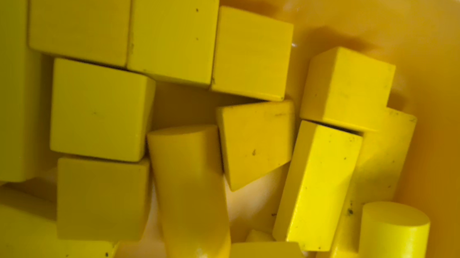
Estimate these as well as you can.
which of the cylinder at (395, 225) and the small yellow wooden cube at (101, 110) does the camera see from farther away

The more distant is the cylinder.

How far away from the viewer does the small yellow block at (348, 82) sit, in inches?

About 4.7in from the camera.

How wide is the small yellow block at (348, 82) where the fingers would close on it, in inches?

Around 1.5in, I'd say.

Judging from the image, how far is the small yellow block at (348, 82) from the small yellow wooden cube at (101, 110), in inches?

Roughly 3.8in.

